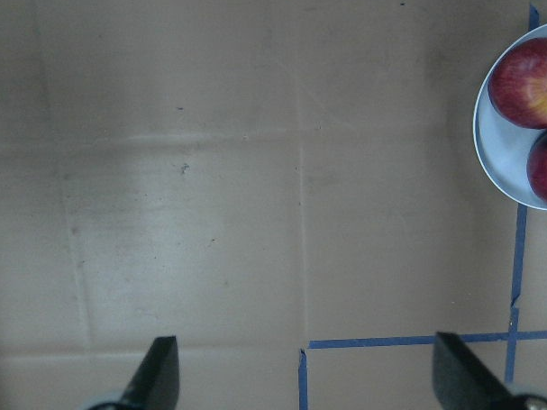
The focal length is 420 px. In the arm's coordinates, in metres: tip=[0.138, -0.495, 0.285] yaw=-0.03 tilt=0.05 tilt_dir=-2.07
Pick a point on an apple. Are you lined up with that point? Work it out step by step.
Apple: at (524, 83)
Where the gripper would land: (290, 212)
Error right in the picture ≈ 0.193 m
Error up in the picture ≈ 0.121 m
Picture right, in the arm's axes = (cos(yaw), sin(yaw)) = (cos(-0.03), sin(-0.03)) = (1.000, -0.030)
Picture up, in the arm's axes = (-sin(yaw), cos(yaw)) = (0.030, 1.000)
Move = error right × picture right + error up × picture up = 0.193 × (1.000, -0.030) + 0.121 × (0.030, 1.000) = (0.197, 0.115) m
Goal = tip + move = (0.138, -0.495) + (0.197, 0.115) = (0.335, -0.380) m
Distance to move = √(0.197² + 0.115²) = 0.228 m
Lined up (within 0.02 m)? 0.228 ≥ 0.02, so no
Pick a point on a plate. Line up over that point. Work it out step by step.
Plate: at (503, 144)
Where the gripper would land: (290, 212)
Error right in the picture ≈ 0.213 m
Error up in the picture ≈ 0.068 m
Picture right, in the arm's axes = (cos(yaw), sin(yaw)) = (cos(-0.03), sin(-0.03)) = (1.000, -0.030)
Picture up, in the arm's axes = (-sin(yaw), cos(yaw)) = (0.030, 1.000)
Move = error right × picture right + error up × picture up = 0.213 × (1.000, -0.030) + 0.068 × (0.030, 1.000) = (0.215, 0.062) m
Goal = tip + move = (0.138, -0.495) + (0.215, 0.062) = (0.353, -0.433) m
Distance to move = √(0.215² + 0.062²) = 0.224 m
Lined up before moving (within 0.02 m)? 0.224 ≥ 0.02, so no
